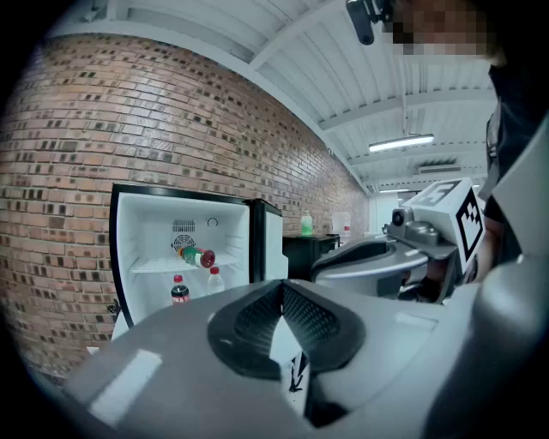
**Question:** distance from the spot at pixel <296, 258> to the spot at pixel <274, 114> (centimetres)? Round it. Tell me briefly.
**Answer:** ~134 cm

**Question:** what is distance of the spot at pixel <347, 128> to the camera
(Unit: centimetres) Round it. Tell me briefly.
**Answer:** Close to 200 cm.

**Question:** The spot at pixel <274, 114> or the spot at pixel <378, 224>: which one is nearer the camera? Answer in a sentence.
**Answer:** It's the spot at pixel <274, 114>.

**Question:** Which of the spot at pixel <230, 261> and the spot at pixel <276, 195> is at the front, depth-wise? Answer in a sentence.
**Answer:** It's the spot at pixel <230, 261>.

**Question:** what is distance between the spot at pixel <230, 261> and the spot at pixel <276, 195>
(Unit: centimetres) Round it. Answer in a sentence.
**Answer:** The distance is about 77 cm.

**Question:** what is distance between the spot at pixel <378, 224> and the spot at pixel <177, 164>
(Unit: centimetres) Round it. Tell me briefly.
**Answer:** About 600 cm, straight-line.

